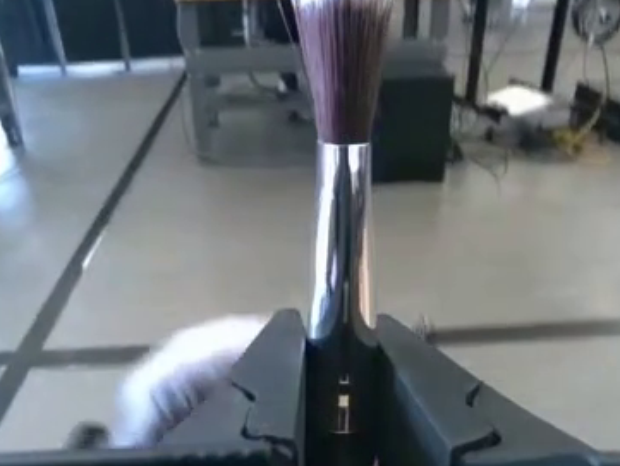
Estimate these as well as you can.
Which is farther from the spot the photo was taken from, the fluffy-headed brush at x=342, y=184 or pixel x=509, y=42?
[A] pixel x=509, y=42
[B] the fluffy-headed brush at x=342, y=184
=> [A] pixel x=509, y=42
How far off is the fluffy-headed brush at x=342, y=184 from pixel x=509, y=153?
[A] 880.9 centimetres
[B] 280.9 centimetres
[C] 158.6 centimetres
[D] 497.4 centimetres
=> [B] 280.9 centimetres
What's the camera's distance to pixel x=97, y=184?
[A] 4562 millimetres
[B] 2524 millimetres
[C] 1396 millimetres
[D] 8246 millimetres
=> [B] 2524 millimetres
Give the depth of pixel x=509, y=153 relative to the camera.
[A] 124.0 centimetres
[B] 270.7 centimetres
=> [B] 270.7 centimetres
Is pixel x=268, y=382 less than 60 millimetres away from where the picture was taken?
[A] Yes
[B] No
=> [B] No
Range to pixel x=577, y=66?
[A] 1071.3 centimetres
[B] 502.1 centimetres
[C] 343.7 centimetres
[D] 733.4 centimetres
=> [C] 343.7 centimetres
